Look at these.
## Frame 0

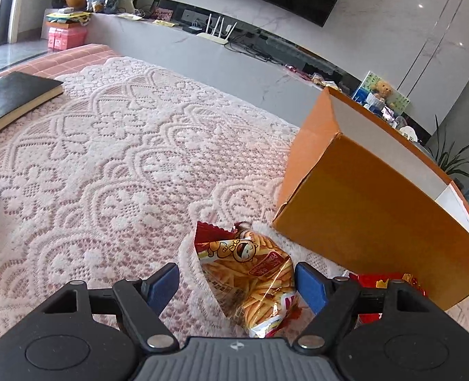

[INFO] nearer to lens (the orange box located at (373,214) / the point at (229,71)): orange box located at (373,214)
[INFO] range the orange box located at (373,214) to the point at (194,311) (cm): 16
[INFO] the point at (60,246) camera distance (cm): 15
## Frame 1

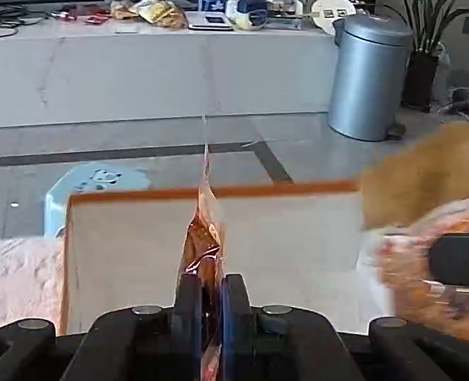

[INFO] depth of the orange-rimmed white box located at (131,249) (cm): 46
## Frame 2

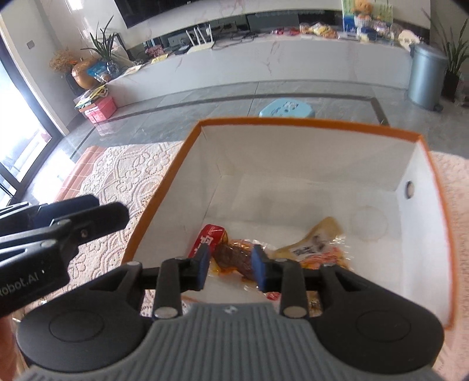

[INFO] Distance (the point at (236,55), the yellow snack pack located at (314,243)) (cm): 141
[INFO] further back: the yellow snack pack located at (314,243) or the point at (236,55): point at (236,55)
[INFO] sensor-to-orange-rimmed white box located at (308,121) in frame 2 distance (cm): 23
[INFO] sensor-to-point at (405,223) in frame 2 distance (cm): 22
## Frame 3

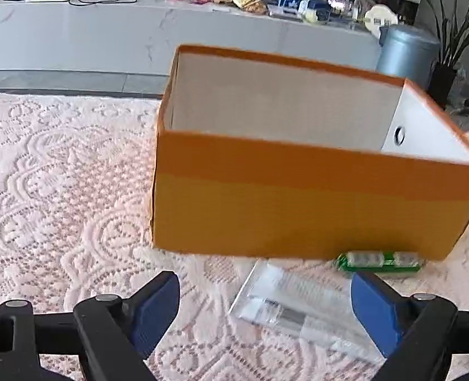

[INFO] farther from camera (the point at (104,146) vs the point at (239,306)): point at (104,146)
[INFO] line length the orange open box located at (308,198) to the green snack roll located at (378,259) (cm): 9
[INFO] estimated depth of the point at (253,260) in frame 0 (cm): 13
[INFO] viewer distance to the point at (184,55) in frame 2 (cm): 129
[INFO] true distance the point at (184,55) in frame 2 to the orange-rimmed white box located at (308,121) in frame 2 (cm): 146
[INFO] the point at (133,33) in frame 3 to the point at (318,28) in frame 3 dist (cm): 77
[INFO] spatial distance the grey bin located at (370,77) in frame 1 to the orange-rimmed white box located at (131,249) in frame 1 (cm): 136
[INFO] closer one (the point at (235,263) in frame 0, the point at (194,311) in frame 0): point at (235,263) in frame 0
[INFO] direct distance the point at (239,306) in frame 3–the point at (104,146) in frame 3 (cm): 26
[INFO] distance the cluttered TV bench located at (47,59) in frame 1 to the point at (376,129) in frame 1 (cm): 110
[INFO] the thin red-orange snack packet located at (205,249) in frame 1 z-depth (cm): 13
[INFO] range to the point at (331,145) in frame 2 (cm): 24
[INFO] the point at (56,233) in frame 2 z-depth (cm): 8
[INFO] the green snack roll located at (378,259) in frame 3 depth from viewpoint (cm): 34
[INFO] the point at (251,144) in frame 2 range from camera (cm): 28
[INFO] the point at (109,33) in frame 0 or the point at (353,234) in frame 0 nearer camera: point at (353,234) in frame 0
